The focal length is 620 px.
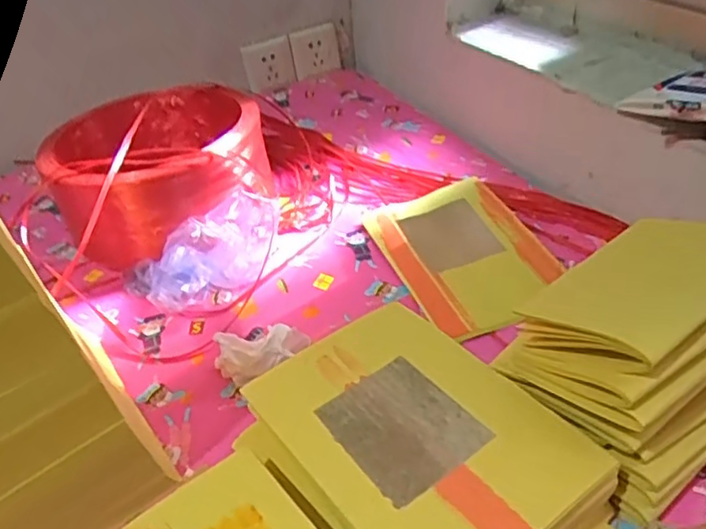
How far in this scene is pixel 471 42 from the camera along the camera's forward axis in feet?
2.940

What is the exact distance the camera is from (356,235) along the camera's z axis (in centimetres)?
74.6

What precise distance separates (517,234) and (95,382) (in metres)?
0.465

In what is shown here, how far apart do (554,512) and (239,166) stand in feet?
1.661

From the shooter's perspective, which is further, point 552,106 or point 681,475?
point 552,106

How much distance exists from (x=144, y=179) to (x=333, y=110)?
1.416 feet

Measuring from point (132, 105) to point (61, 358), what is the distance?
552mm

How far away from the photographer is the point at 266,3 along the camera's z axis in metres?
1.043

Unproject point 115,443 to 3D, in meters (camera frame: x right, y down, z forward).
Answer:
(-0.175, 0.132, 0.458)

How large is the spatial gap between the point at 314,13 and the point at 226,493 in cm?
94.1

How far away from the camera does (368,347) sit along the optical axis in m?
0.514

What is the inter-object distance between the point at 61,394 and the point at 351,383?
0.206m

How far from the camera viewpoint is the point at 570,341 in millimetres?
422

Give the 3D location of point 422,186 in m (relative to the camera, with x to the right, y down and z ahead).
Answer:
(0.091, -0.101, 0.808)

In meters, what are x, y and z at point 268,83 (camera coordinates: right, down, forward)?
(-0.156, -0.337, 1.155)

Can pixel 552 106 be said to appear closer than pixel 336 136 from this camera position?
Yes

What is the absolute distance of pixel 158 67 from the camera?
113.8 centimetres

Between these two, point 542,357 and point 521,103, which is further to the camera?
point 521,103

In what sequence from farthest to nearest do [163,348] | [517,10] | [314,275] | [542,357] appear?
[517,10] → [314,275] → [163,348] → [542,357]

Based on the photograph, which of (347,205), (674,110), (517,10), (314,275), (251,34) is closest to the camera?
(674,110)

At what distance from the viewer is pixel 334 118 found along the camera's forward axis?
1.022 metres

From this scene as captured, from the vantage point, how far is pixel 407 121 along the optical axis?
97.2cm

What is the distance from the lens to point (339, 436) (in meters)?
0.452
